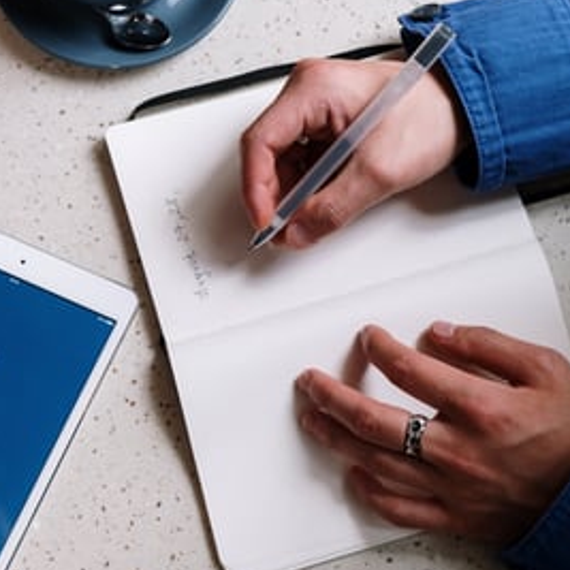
The pen at (357, 131): how wide?
Answer: ~0.4 in
The open notebook: how wide?
Answer: ~9.8 in
How long is the pen at (357, 131) in reality?
Answer: ~5.9 in
How far is the open notebook at (299, 321) from the teaspoon on saucer at (114, 16)?
Answer: ~7.5 in
